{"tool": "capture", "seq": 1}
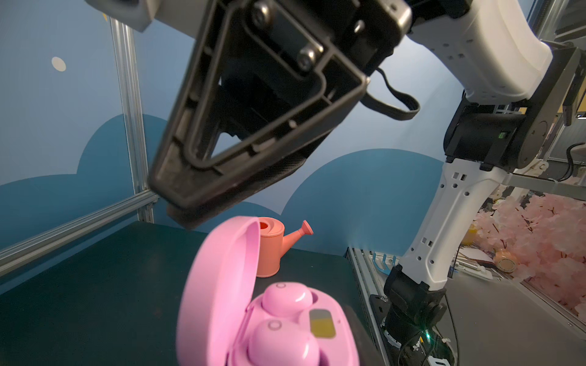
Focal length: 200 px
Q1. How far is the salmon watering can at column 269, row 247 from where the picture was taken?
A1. The salmon watering can at column 269, row 247 sits 46.9cm from the camera.

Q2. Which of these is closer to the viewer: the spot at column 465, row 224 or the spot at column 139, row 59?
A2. Between the spot at column 465, row 224 and the spot at column 139, row 59, the one that comes first in depth is the spot at column 465, row 224.

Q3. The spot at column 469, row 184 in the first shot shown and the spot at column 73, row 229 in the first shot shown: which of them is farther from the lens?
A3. Between the spot at column 469, row 184 in the first shot shown and the spot at column 73, row 229 in the first shot shown, the greater distance from the camera belongs to the spot at column 73, row 229 in the first shot shown.

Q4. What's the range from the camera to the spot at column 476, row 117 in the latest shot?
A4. The camera sees the spot at column 476, row 117 in the latest shot at a depth of 27.8cm.

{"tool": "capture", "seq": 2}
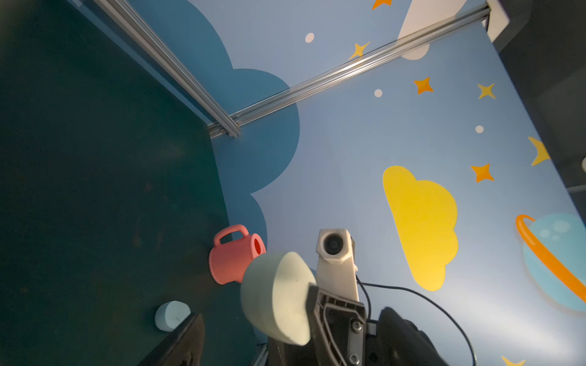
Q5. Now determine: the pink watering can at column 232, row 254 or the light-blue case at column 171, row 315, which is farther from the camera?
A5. Of the pink watering can at column 232, row 254 and the light-blue case at column 171, row 315, the more remote from the camera is the pink watering can.

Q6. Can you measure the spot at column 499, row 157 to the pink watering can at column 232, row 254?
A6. Measured in 3D, the distance from the spot at column 499, row 157 to the pink watering can at column 232, row 254 is 73.1cm.

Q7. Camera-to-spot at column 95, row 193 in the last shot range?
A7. Looking through the camera, the spot at column 95, row 193 in the last shot is about 28.9cm away.

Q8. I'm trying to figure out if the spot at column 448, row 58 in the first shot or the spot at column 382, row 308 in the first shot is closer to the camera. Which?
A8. Checking the spot at column 448, row 58 in the first shot against the spot at column 382, row 308 in the first shot, the one with less depth is the spot at column 448, row 58 in the first shot.

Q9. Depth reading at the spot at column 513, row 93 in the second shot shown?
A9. From where the picture was taken, the spot at column 513, row 93 in the second shot shown is about 56.2cm away.

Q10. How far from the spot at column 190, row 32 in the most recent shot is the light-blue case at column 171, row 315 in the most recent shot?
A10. A straight line from the light-blue case at column 171, row 315 in the most recent shot to the spot at column 190, row 32 in the most recent shot would be 51.6cm long.

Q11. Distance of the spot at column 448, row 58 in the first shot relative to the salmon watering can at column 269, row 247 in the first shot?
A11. Taking depth into account, the salmon watering can at column 269, row 247 in the first shot and the spot at column 448, row 58 in the first shot are 40.9cm apart.

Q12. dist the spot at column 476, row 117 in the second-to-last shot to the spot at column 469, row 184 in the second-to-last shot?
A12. Taking depth into account, the spot at column 476, row 117 in the second-to-last shot and the spot at column 469, row 184 in the second-to-last shot are 8.5cm apart.

